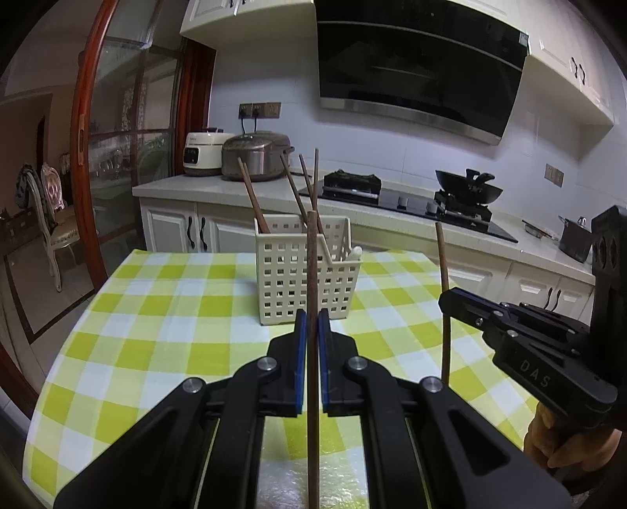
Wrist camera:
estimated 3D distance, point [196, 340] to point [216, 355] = 4 cm.
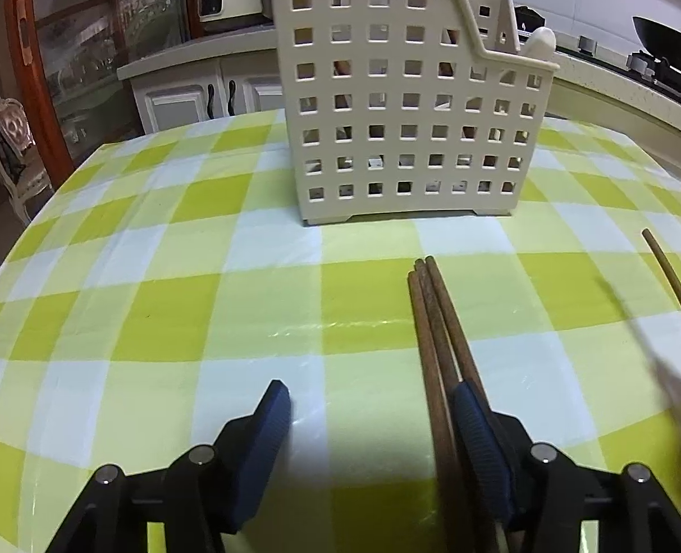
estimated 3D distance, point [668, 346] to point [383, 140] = 20 cm.
